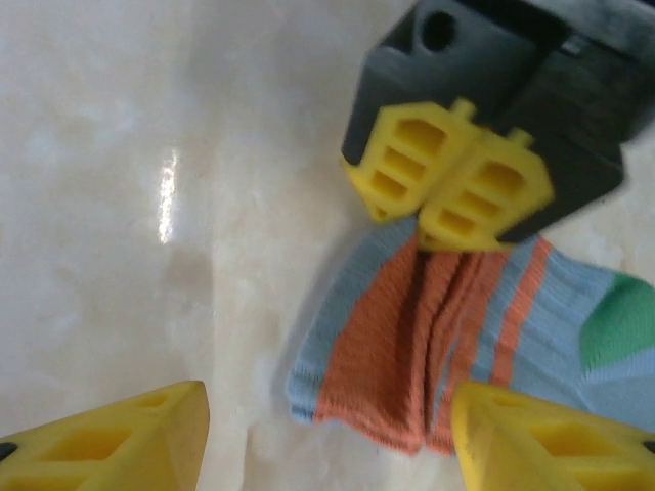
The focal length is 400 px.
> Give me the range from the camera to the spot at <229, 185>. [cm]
11.9cm or so.
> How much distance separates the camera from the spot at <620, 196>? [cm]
It's 20.5cm away.
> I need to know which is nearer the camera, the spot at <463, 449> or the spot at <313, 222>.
the spot at <463, 449>
